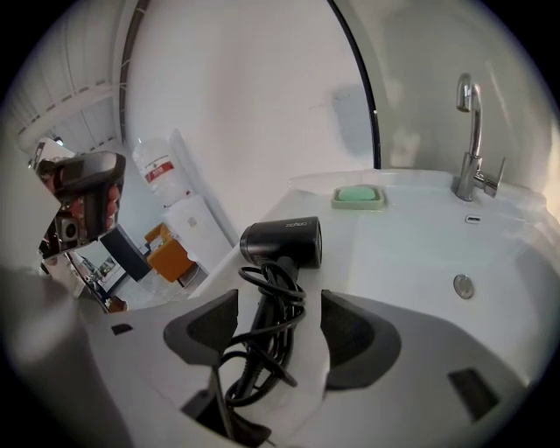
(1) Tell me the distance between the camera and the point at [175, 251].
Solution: 43.0 in.
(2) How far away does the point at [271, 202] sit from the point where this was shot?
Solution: 22.7 in.
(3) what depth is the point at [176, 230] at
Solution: 28.1 in.
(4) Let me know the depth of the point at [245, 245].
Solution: 7.4 in.
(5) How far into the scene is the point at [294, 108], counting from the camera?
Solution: 12.0 in.
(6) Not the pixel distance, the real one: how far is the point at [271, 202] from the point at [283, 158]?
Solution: 8.1 in.
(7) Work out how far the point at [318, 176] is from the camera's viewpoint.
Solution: 15.4 in.
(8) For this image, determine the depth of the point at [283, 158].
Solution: 16.7 in.
